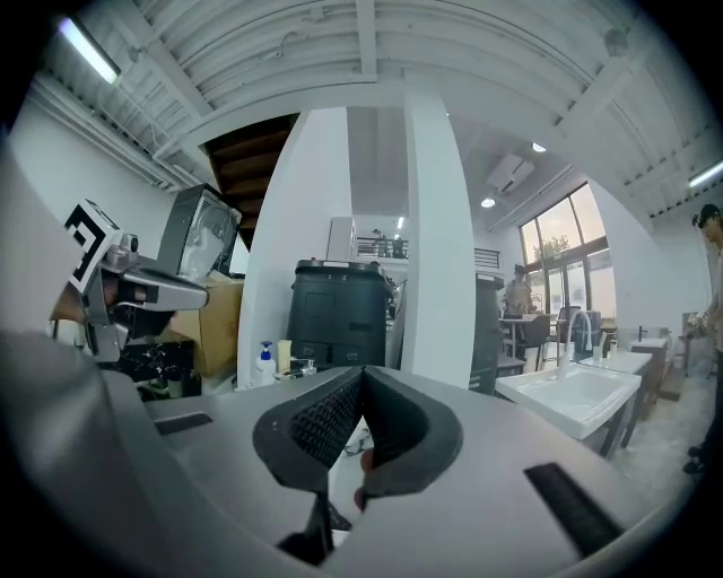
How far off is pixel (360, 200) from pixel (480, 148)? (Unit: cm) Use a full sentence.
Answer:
The segment joining pixel (480, 148) and pixel (360, 200) has a length of 378.5 cm.
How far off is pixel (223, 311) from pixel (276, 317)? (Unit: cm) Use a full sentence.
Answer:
The segment joining pixel (276, 317) and pixel (223, 311) has a length of 34.5 cm.
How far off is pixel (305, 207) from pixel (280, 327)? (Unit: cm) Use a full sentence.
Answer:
The segment joining pixel (280, 327) and pixel (305, 207) has a length of 99.1 cm.
